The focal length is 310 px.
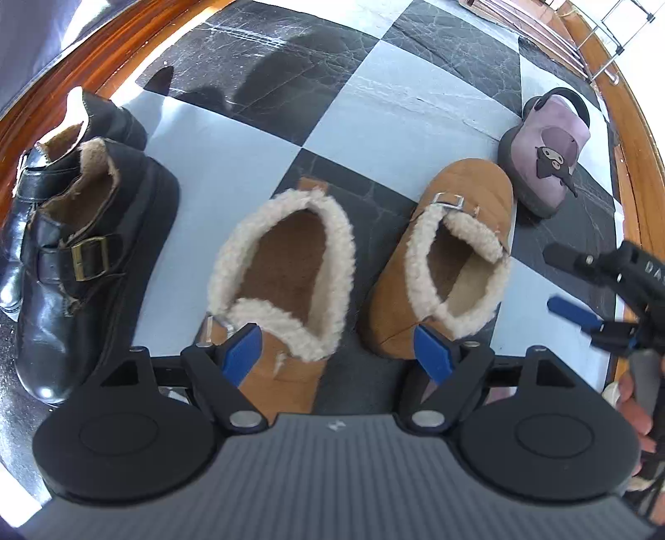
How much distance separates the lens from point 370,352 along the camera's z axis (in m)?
0.277

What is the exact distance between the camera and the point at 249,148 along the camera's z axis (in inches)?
12.16

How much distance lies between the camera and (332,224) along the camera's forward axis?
7.96 inches

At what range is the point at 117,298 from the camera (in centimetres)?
21.0

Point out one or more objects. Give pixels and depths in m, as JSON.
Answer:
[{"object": "lilac slipper", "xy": [549, 162], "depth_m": 0.316}, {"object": "black-and-white checkered floor", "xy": [374, 108], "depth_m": 0.357}]

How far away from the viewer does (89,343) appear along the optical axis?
0.613 feet

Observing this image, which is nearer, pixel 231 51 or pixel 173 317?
pixel 173 317

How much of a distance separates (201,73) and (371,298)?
35.1 centimetres

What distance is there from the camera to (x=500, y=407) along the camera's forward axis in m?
0.061

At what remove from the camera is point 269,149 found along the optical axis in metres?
0.313

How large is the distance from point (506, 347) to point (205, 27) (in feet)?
2.003

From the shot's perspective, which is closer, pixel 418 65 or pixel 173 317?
pixel 173 317

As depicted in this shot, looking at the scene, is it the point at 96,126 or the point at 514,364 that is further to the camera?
the point at 96,126

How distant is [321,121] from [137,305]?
0.276 m

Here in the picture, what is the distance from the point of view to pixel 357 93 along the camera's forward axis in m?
0.360

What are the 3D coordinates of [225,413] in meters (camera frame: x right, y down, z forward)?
(-0.026, 0.036, 0.062)

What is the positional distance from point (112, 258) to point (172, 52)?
0.336 metres

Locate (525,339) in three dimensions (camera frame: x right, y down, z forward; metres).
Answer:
(0.226, 0.098, 0.313)
